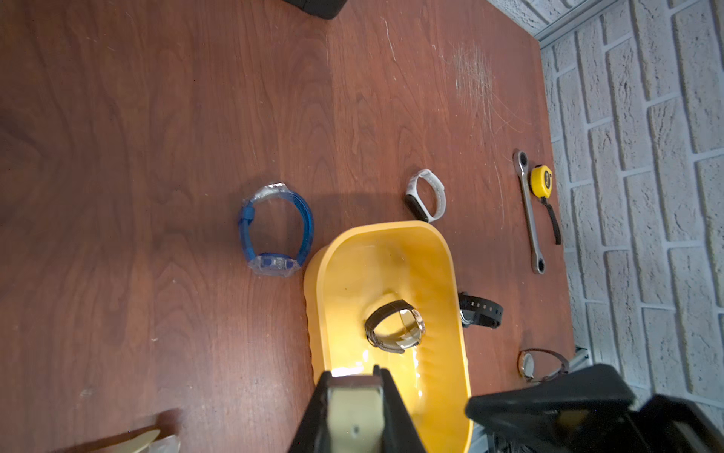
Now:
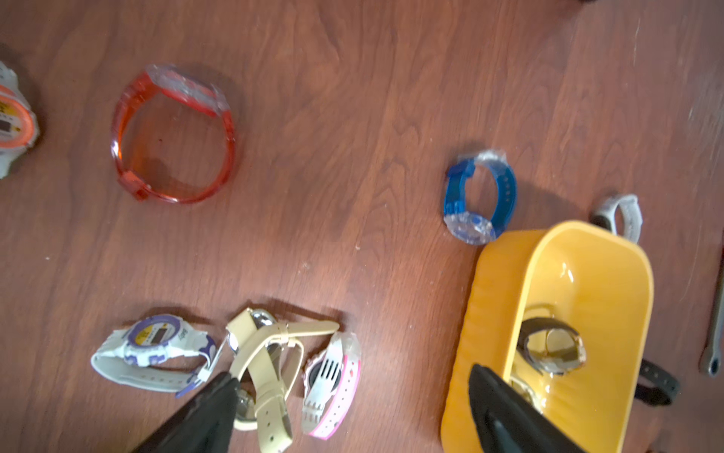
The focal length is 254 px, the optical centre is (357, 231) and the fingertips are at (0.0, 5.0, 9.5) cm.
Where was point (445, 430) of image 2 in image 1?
out of view
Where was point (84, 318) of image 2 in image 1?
out of view
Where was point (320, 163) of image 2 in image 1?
[59, 275]
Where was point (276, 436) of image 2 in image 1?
out of view
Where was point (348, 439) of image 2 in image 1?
out of view
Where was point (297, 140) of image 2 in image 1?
[10, 264]
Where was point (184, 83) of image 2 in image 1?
out of view
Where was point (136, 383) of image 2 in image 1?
out of view
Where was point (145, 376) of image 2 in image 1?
out of view
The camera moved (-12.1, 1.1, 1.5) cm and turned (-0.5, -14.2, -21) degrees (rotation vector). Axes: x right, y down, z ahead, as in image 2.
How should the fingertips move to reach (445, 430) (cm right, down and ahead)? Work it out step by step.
In image 1: out of view, so can't triangulate
Depth ≈ 23.9 cm
Right of the camera ≈ 8.3 cm
Down from the camera ≈ 17.6 cm
Offset = (right, down, depth) - fingertips = (8.3, 17.6, 23.9) - (0.0, 5.0, 9.5) = (8.3, 12.6, 14.4) cm
Is that point where the fingertips would close? no
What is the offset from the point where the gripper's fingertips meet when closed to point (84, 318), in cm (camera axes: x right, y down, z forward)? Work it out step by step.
In image 1: out of view, so can't triangulate
Depth ≈ 16.1 cm
Right of the camera ≈ -17.4 cm
Down from the camera ≈ 5.2 cm
Offset = (right, down, depth) - fingertips = (-17.4, 5.2, 16.1) - (0.0, 5.0, 9.5) = (-17.4, 0.2, 6.6) cm
Is that point where the fingertips would close? no
